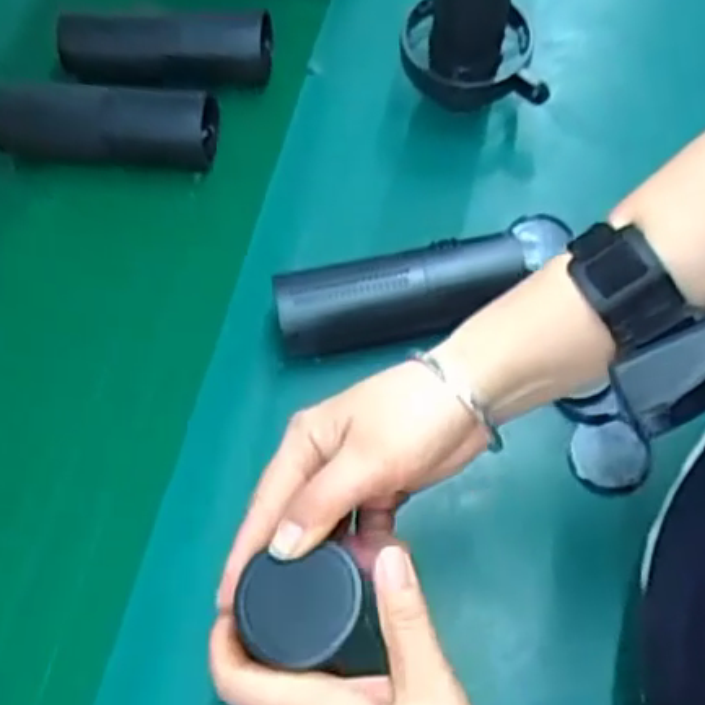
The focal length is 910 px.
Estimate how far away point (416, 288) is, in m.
0.575
